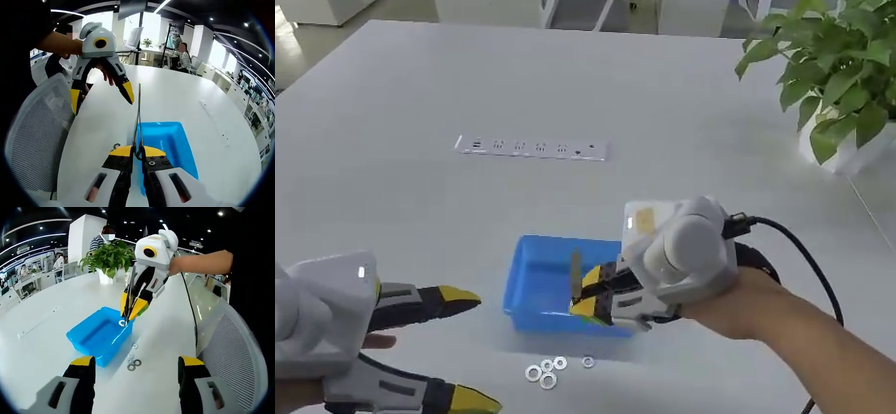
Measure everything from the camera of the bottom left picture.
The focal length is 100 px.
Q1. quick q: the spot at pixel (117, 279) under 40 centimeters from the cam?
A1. no

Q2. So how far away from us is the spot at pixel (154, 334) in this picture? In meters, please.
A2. 0.307 meters

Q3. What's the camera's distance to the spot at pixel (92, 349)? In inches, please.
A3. 9.0 inches

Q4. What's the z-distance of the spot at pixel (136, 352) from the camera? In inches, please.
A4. 9.5 inches

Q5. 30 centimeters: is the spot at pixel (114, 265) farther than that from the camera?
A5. yes

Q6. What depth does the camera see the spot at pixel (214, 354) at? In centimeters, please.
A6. 19.5 centimeters

